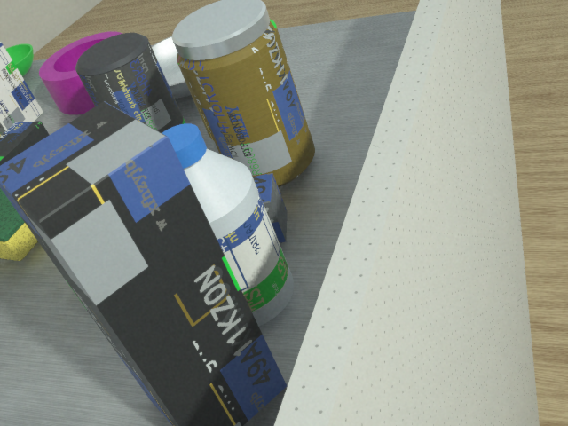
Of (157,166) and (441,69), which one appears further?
(441,69)

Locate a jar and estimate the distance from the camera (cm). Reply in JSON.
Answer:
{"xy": [245, 88], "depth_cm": 52.3}

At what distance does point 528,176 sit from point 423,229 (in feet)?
5.135

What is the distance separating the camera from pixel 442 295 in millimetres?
431

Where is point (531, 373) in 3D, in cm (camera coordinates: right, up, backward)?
(39.9, -25.8, -109.7)

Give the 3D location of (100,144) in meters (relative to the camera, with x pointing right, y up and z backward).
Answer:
(-0.086, 0.032, -0.320)

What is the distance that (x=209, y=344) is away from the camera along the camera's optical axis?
1.222 feet

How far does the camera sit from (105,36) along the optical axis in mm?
851

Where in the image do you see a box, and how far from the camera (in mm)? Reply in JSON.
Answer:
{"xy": [145, 265], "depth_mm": 327}

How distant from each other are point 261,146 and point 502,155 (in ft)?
1.069

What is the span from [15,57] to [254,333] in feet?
2.513

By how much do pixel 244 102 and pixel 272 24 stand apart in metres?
0.066

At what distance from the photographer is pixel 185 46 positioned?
51.2 cm

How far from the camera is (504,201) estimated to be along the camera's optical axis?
30.08 inches

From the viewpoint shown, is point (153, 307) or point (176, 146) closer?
point (153, 307)

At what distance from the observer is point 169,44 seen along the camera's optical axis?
0.826m

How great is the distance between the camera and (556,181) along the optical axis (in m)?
1.788

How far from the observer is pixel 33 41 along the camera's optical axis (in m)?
3.649

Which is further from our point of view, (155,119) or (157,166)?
(155,119)
